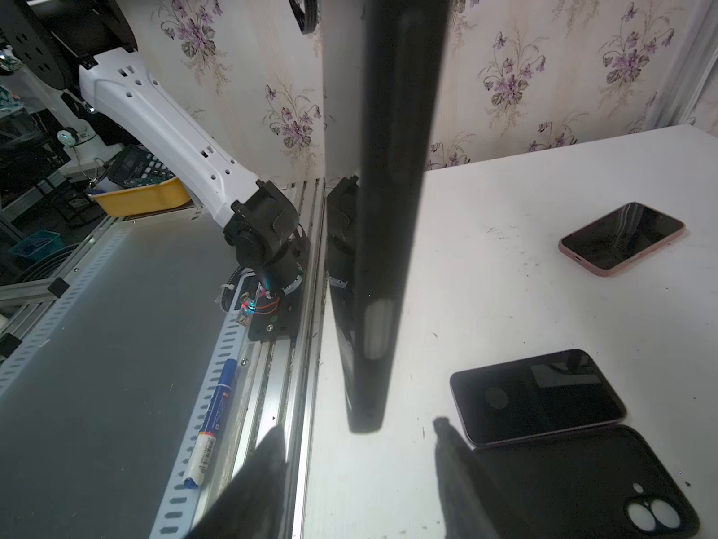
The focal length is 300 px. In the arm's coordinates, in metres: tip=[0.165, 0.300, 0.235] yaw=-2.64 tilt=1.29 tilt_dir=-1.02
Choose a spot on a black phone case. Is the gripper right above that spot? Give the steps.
Black phone case: at (565, 478)
Going straight down, the gripper lands at: (356, 440)
Error right in the image ≈ 0.141 m
Error up in the image ≈ 0.040 m, ignoring height (the point only appears below the landing spot because of the viewpoint)
Image right, in the arm's axes = (cos(yaw), sin(yaw)) = (cos(-2.64), sin(-2.64)) = (-0.877, -0.481)
Image up, in the arm's axes = (-sin(yaw), cos(yaw)) = (0.481, -0.877)
Move = error right × image right + error up × image up = 0.141 × (-0.877, -0.481) + 0.040 × (0.481, -0.877) = (-0.104, -0.103) m
New position = tip + move = (0.165, 0.300) + (-0.104, -0.103) = (0.061, 0.197) m
Distance to move = √((-0.104)² + (-0.103)²) = 0.146 m
Lined up (within 0.02 m)? 0.146 ≥ 0.02, so no
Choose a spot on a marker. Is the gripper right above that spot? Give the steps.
Marker: at (200, 455)
Going straight down, the gripper lands at: (356, 440)
Error right in the image ≈ -0.199 m
Error up in the image ≈ 0.069 m, ignoring height (the point only appears below the landing spot because of the viewpoint)
Image right, in the arm's axes = (cos(yaw), sin(yaw)) = (cos(-2.64), sin(-2.64)) = (-0.877, -0.481)
Image up, in the arm's axes = (-sin(yaw), cos(yaw)) = (0.481, -0.877)
Move = error right × image right + error up × image up = -0.199 × (-0.877, -0.481) + 0.069 × (0.481, -0.877) = (0.208, 0.035) m
New position = tip + move = (0.165, 0.300) + (0.208, 0.035) = (0.373, 0.335) m
Distance to move = √(0.208² + 0.035²) = 0.211 m
Lined up (within 0.02 m)? 0.211 ≥ 0.02, so no
